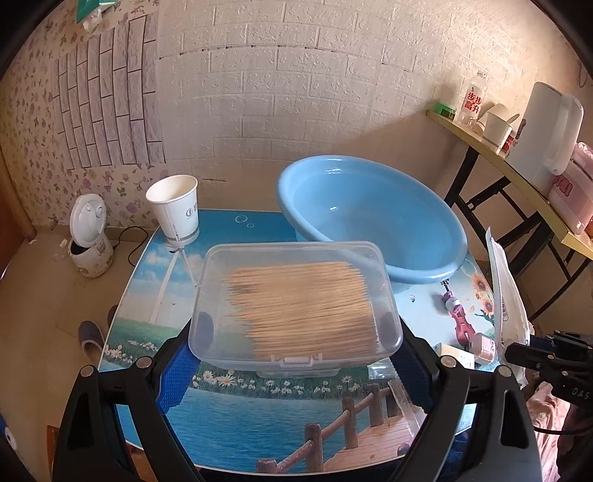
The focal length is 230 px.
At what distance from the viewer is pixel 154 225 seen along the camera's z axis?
925 millimetres

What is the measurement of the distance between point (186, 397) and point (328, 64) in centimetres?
76.5

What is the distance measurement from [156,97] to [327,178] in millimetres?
661

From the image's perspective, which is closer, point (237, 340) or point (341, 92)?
point (237, 340)

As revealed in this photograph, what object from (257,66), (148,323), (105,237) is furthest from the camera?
(105,237)

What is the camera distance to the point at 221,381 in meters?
0.185

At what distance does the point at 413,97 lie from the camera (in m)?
0.526

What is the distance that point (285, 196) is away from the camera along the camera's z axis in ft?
0.774

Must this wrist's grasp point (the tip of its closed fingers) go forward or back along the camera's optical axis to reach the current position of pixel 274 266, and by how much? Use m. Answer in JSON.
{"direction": "back", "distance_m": 0.027}

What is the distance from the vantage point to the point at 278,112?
0.599 meters

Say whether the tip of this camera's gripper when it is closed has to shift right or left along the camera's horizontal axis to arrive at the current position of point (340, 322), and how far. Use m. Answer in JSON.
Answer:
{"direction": "right", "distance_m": 0.018}

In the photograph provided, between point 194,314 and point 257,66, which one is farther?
point 257,66

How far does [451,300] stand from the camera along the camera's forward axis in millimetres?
261

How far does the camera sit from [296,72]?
0.503 metres

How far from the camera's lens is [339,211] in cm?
37.1

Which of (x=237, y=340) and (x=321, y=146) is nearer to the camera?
(x=237, y=340)

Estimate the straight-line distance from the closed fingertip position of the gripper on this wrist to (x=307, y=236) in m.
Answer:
0.084

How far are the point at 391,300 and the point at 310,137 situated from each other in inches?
27.00

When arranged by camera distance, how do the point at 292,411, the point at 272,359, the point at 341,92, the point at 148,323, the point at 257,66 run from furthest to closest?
1. the point at 341,92
2. the point at 257,66
3. the point at 148,323
4. the point at 292,411
5. the point at 272,359

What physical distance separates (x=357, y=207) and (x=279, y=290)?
31.4 centimetres

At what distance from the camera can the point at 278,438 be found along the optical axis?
152mm

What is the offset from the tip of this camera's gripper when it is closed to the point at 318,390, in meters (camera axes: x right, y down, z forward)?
(0.022, 0.099, 0.059)

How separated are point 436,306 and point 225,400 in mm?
290

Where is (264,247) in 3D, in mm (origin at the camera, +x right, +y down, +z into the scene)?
(-15, -2, 110)

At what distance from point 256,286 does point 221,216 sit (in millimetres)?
288

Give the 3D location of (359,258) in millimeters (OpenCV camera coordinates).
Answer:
(30, 3, 105)

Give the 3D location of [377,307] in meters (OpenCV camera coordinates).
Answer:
(0.035, 0.024, 0.090)
